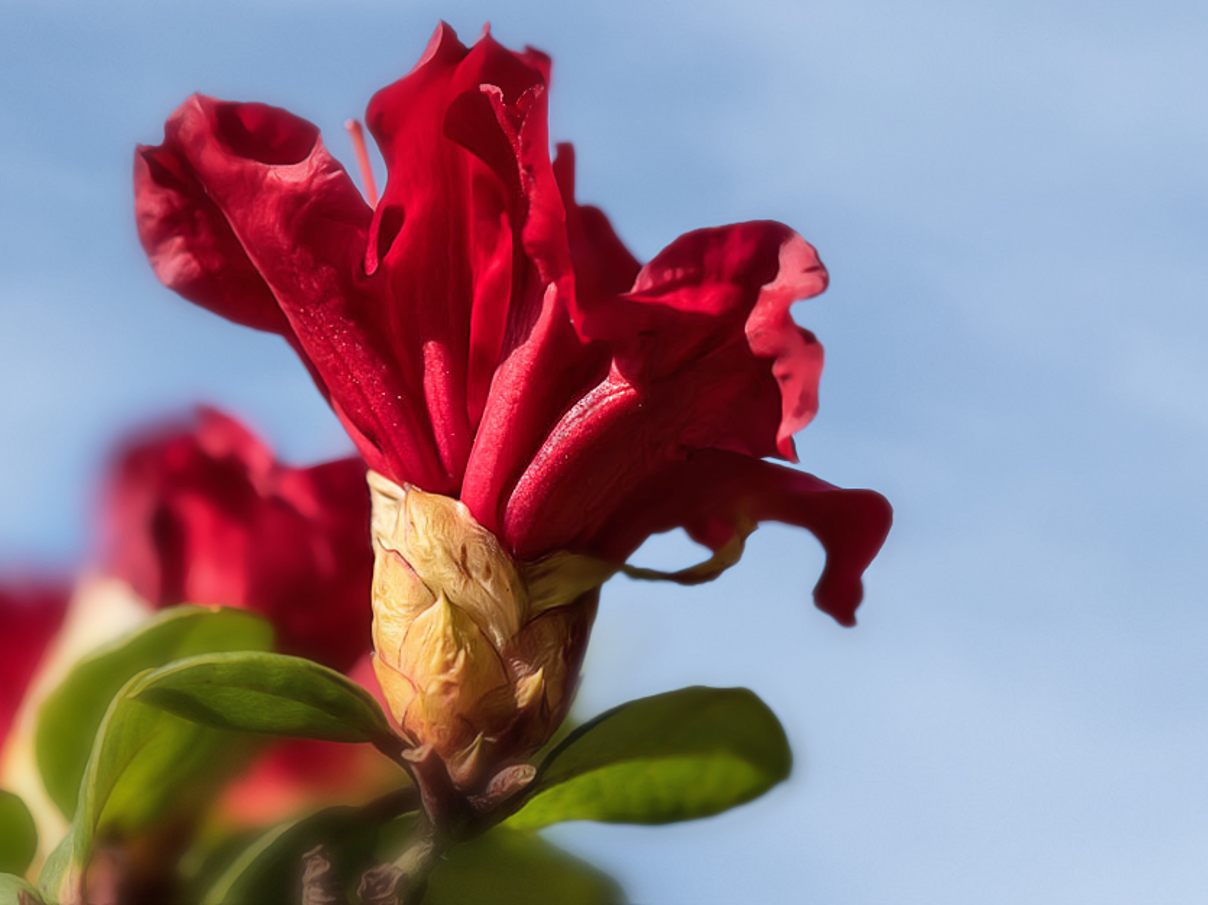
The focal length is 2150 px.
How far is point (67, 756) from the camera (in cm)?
18.4
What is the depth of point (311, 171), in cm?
16.9
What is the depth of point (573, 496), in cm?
16.7
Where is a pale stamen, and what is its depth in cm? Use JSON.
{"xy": [363, 161], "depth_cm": 17.6}
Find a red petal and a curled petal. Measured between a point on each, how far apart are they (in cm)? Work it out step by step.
Red petal: at (463, 229), depth ≈ 17.1 cm
Curled petal: at (279, 258), depth ≈ 17.0 cm
Offset in the image plane ≈ 1.5 cm
Depth offset = 17.1 - 17.0 = 0.1 cm
Distance = √(offset in the image plane² + depth offset²) = √(1.5² + 0.1²) = 1.5 cm
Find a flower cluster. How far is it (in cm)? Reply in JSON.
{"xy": [507, 367], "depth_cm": 16.8}
